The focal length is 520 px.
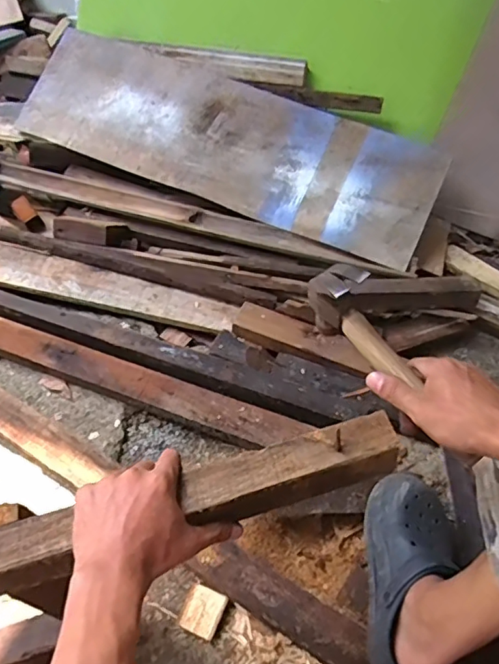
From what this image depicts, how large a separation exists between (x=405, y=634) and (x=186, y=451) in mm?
440

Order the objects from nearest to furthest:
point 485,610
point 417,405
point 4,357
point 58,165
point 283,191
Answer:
point 417,405
point 485,610
point 4,357
point 283,191
point 58,165

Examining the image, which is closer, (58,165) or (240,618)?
(240,618)

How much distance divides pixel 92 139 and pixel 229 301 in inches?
19.70

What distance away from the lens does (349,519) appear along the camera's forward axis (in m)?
0.811

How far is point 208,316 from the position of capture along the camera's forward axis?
1024 millimetres

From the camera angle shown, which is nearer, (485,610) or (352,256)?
(485,610)

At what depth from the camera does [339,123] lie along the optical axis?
1103 millimetres

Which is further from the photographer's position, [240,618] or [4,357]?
[4,357]

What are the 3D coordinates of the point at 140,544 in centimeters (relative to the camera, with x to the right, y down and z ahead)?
(-8.4, 16.5, 40.3)

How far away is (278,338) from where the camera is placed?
0.953 m

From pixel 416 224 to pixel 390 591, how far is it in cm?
69.0

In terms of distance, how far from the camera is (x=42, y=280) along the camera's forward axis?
105.2 cm

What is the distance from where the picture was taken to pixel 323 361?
36.82 inches

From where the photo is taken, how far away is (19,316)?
39.34 inches

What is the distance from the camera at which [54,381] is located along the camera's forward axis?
0.960 metres

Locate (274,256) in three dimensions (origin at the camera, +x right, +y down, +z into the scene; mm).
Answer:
(50, -153, 1063)

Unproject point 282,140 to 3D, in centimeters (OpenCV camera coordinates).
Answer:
(7.0, -41.1, 111.9)

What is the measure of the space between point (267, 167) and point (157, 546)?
2.883 ft

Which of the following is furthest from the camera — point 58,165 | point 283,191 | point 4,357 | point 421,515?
point 58,165

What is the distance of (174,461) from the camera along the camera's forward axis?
1.524 ft

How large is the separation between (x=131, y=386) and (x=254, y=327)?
24.6 cm

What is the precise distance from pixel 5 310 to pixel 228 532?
29.30 inches
